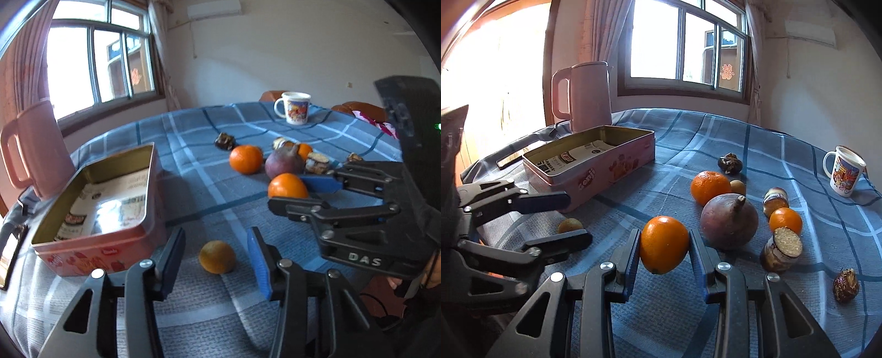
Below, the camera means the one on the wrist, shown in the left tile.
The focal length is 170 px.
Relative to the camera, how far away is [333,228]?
0.08 meters

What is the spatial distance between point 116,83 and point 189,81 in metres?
1.26

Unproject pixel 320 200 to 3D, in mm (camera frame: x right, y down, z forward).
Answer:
(77, 9, 107)

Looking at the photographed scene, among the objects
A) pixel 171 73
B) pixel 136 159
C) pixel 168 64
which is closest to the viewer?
pixel 136 159

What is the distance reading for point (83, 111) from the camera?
36.79 inches

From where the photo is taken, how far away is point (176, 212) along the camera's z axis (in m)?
0.18

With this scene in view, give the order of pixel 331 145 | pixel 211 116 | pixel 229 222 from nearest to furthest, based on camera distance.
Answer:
pixel 229 222, pixel 331 145, pixel 211 116

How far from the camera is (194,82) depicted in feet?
7.28

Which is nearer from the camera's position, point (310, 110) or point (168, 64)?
point (310, 110)

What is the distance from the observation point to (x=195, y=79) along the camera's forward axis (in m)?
2.19

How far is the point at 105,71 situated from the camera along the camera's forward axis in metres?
1.08

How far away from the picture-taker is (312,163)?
0.661ft

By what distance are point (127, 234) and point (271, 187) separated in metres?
0.13

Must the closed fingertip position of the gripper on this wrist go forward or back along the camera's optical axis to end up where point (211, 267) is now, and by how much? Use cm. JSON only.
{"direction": "back", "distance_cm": 2.1}

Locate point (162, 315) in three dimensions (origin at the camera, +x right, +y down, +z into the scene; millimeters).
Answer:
(-37, 87, 88)

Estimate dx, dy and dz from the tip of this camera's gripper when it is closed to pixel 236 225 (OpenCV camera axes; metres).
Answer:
(0.021, 0.001, 0.028)

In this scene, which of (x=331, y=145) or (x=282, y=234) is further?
(x=331, y=145)

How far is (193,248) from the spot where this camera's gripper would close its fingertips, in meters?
0.03

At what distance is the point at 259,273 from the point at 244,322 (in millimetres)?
43

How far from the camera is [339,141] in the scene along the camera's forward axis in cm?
32.7

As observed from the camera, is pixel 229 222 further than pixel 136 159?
No

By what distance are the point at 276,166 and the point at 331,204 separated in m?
0.08

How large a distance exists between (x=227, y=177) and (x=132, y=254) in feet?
0.52

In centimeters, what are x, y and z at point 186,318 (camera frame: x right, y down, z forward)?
(-1.9, 8.7, 8.7)

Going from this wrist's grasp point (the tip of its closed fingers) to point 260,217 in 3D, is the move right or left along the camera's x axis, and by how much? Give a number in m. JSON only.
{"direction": "right", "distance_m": 0.046}

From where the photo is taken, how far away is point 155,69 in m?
1.81

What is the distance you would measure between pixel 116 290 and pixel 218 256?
0.07 meters
